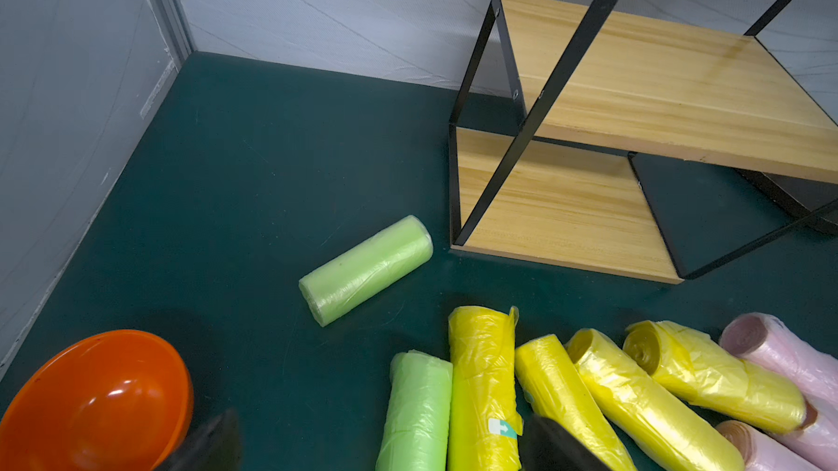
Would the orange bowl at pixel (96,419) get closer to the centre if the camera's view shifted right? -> no
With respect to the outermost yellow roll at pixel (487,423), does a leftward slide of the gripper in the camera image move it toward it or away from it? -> away from it
